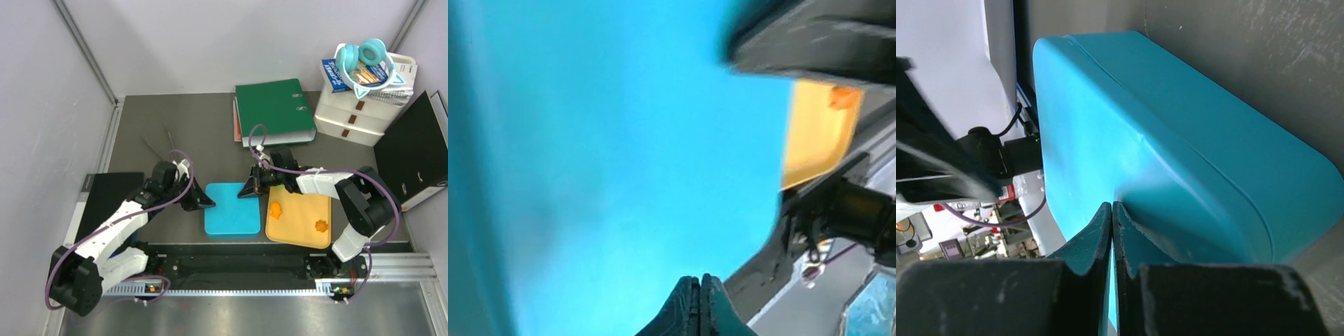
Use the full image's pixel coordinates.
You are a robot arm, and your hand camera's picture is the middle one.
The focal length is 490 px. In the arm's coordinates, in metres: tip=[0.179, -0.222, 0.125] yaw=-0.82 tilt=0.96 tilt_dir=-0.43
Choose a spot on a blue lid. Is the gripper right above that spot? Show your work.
Blue lid: pixel (616, 111)
Where the gripper would land: (597, 238)
Error right in the picture: about 0.013 m
Error up in the picture: about 0.044 m
Picture right, in the arm's axes = (cos(yaw), sin(yaw)) = (cos(-0.82), sin(-0.82)) = (0.682, -0.731)
Picture up, in the arm's axes = (-sin(yaw), cos(yaw)) = (0.731, 0.682)
Move = error right * picture right + error up * picture up = 0.013 * (0.682, -0.731) + 0.044 * (0.731, 0.682) = (0.041, 0.021) m
New position = tip + move = (0.179, -0.222) + (0.041, 0.021) = (0.220, -0.201) m
Distance to move = sqrt(0.041^2 + 0.021^2) = 0.046 m
Lined up (within 0.02 m)? 0.046 >= 0.02, so no
